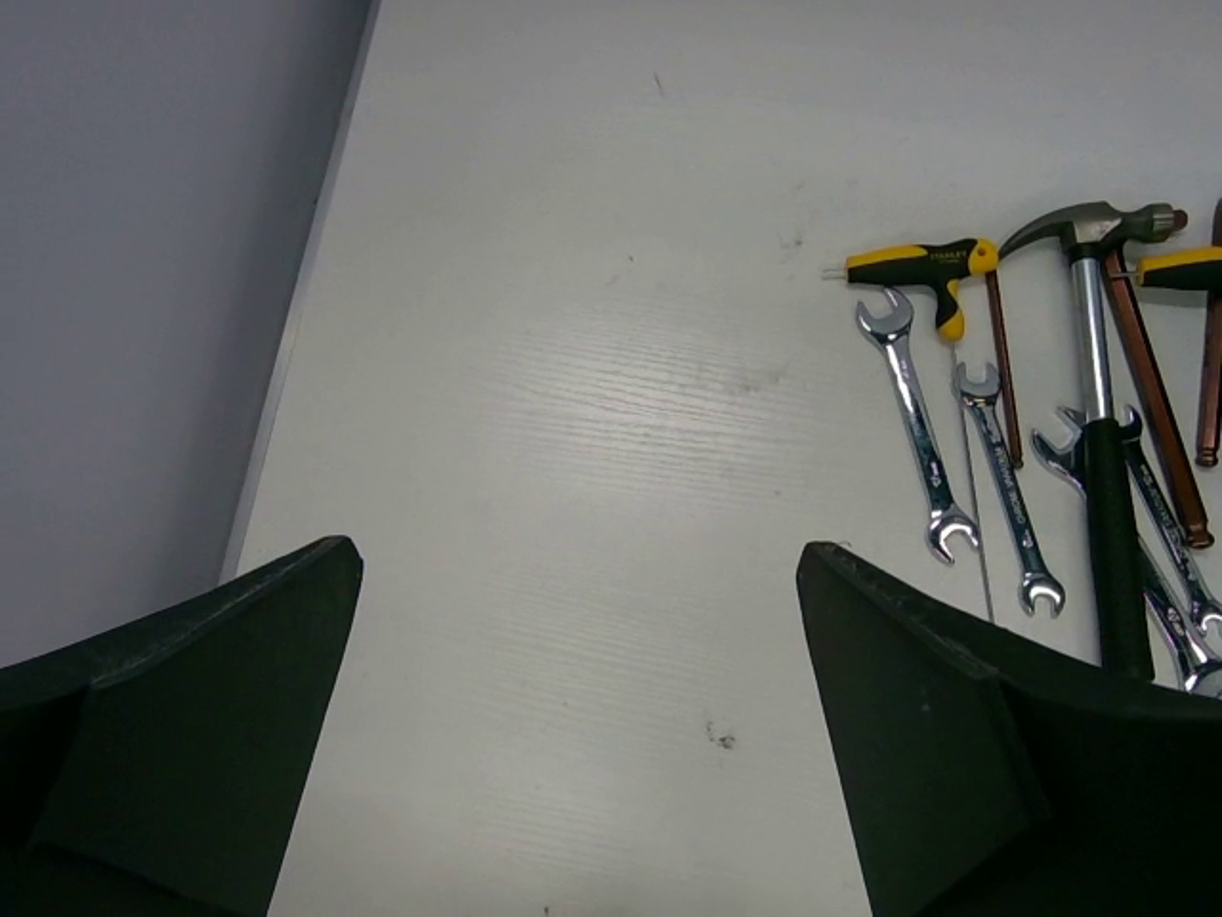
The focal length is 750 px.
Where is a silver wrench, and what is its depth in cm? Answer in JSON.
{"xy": [884, 333], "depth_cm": 40.1}
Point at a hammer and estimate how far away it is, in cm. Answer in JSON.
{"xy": [1089, 230], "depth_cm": 38.0}
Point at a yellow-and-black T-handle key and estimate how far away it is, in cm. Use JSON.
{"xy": [905, 266], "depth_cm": 39.8}
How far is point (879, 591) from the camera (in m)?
0.111
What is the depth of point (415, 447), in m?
0.426
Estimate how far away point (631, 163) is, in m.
0.442
